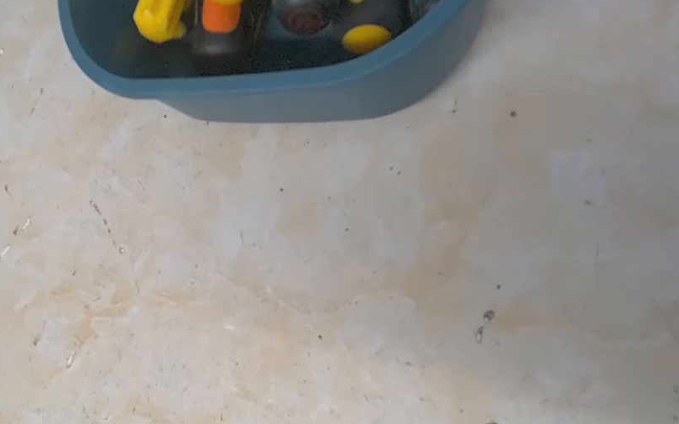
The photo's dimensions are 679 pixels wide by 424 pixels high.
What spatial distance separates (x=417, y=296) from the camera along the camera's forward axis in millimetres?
226

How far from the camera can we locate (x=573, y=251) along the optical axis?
8.52 inches

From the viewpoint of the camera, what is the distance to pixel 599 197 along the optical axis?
0.714 feet

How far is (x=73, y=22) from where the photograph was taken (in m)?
0.22

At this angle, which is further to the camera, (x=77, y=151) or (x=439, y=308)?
(x=77, y=151)

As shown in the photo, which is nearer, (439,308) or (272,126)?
(439,308)

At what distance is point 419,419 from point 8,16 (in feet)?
1.01

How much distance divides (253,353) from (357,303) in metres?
0.05

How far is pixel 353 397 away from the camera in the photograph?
225 millimetres

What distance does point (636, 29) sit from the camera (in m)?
0.23

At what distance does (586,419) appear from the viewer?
20.5 centimetres

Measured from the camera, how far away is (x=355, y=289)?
0.23 metres

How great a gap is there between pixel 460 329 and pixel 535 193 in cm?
5.2

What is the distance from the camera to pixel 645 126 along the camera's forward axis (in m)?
0.22

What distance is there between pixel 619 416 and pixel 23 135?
0.997ft

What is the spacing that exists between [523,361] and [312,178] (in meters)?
0.10

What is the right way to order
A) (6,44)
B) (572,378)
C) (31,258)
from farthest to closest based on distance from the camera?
(6,44) → (31,258) → (572,378)

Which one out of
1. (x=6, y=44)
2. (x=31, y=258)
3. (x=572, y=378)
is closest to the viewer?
(x=572, y=378)

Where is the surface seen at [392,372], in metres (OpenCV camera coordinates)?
(0.019, 0.059, 0.223)

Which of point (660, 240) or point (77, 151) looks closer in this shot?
point (660, 240)

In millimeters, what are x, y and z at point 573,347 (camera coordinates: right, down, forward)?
(76, 44, 210)

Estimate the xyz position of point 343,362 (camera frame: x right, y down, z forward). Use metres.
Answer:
(0.000, 0.057, 0.228)

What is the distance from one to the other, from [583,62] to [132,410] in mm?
226
